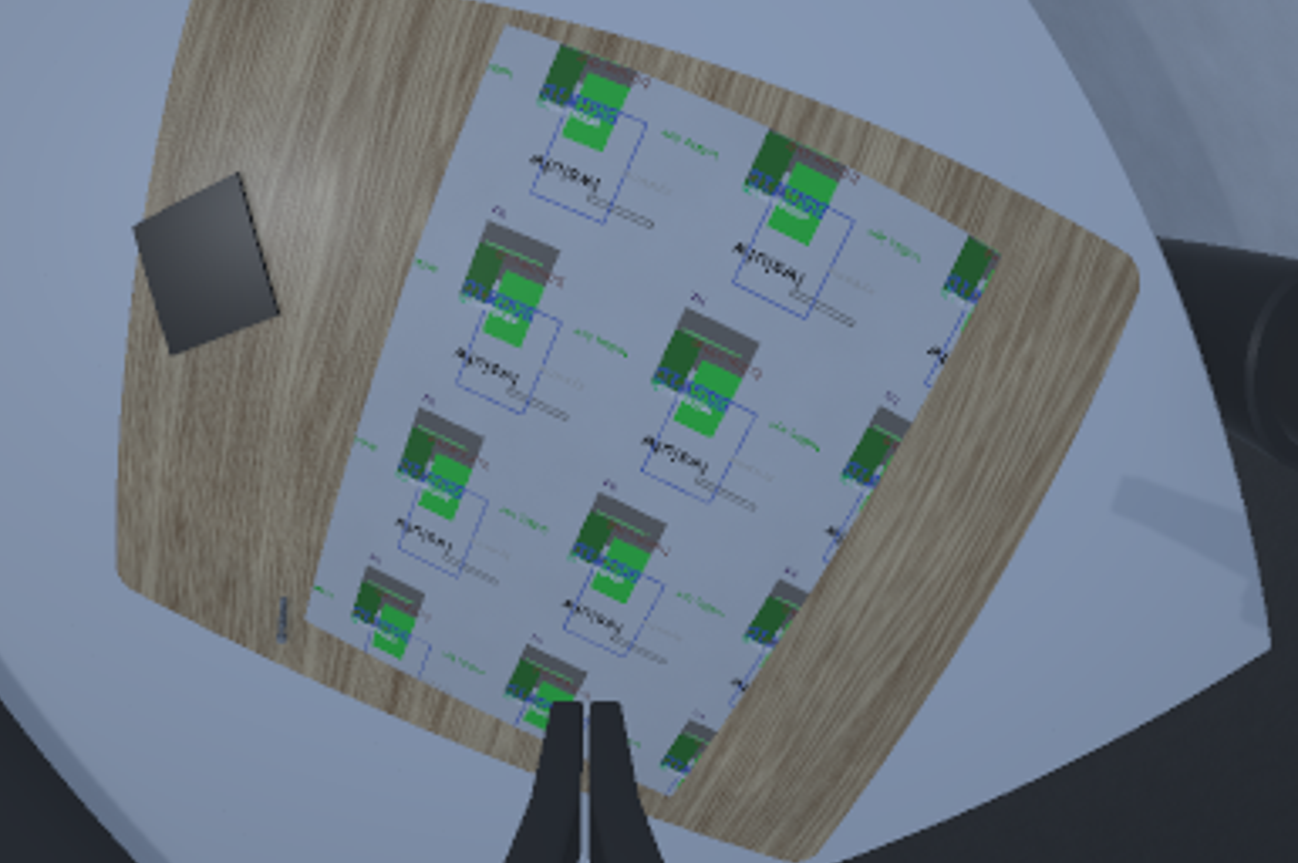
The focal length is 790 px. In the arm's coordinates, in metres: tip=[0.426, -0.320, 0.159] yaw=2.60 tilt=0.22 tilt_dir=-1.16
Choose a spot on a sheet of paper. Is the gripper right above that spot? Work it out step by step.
Sheet of paper: pixel (628, 402)
Where the gripper would land: (686, 400)
Error right in the image ≈ -0.023 m
Error up in the image ≈ -0.002 m
Image right, in the arm's axes = (cos(yaw), sin(yaw)) = (cos(2.60), sin(2.60)) = (-0.857, 0.516)
Image up, in the arm's axes = (-sin(yaw), cos(yaw)) = (-0.516, -0.857)
Move = error right * image right + error up * image up = -0.023 * (-0.857, 0.516) + (-0.002) * (-0.516, -0.857) = (0.021, -0.010) m
Target = tip + move = (0.426, -0.320) + (0.021, -0.010) = (0.447, -0.330) m
Length of the move = sqrt(0.021^2 + (-0.010)^2) = 0.023 m
Lined up (within 0.02 m)? 0.023 >= 0.02, so no
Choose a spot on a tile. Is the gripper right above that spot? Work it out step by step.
Tile: pixel (207, 268)
Where the gripper would land: (686, 400)
Error right in the image ≈ -0.217 m
Error up in the image ≈ 0.058 m
Image right, in the arm's axes = (cos(yaw), sin(yaw)) = (cos(2.60), sin(2.60)) = (-0.857, 0.516)
Image up, in the arm's axes = (-sin(yaw), cos(yaw)) = (-0.516, -0.857)
Move = error right * image right + error up * image up = -0.217 * (-0.857, 0.516) + 0.058 * (-0.516, -0.857) = (0.156, -0.162) m
Target = tip + move = (0.426, -0.320) + (0.156, -0.162) = (0.582, -0.482) m
Length of the move = sqrt(0.156^2 + (-0.162)^2) = 0.225 m
Lined up (within 0.02 m)? 0.225 >= 0.02, so no
